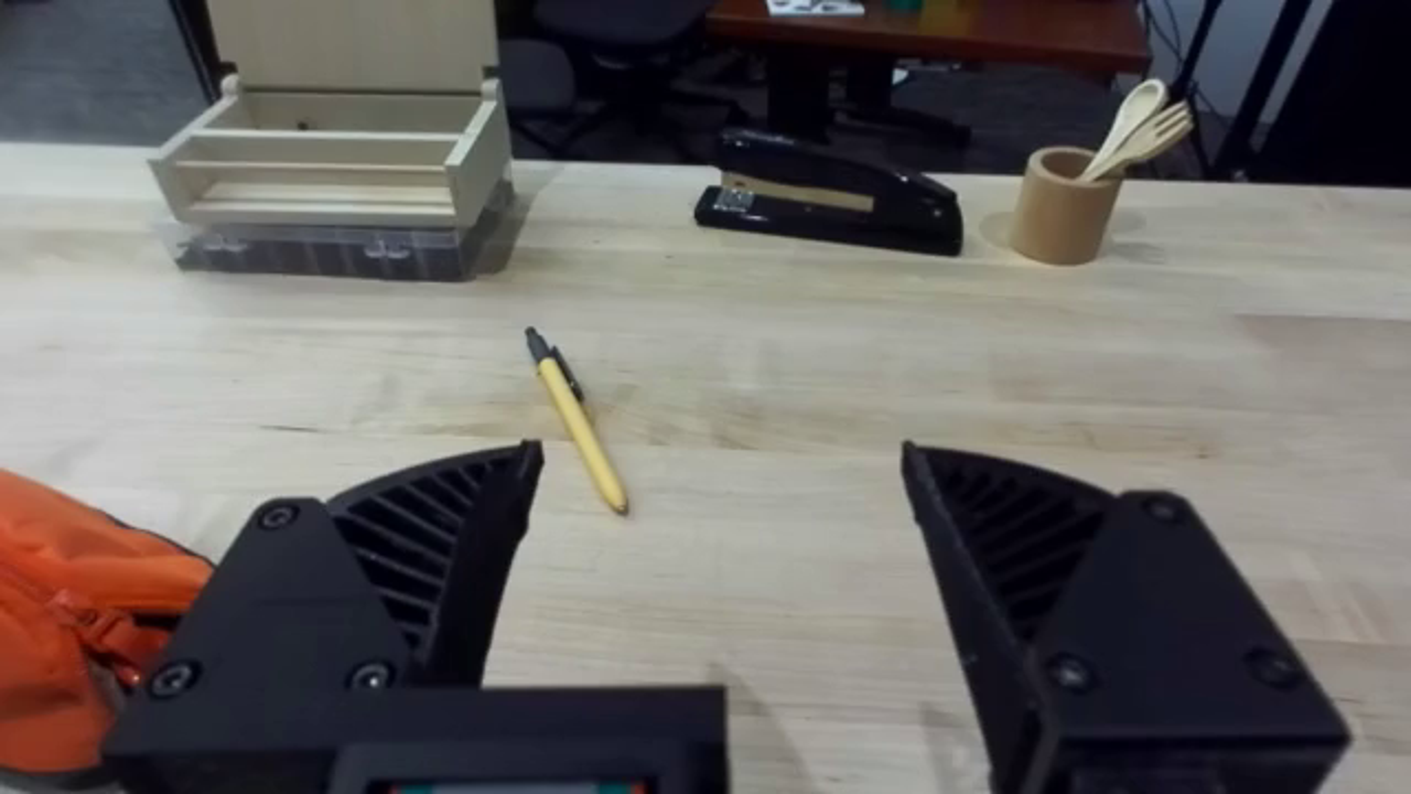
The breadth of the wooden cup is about 57 mm.
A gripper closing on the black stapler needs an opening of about 55 mm.
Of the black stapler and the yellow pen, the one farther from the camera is the black stapler.
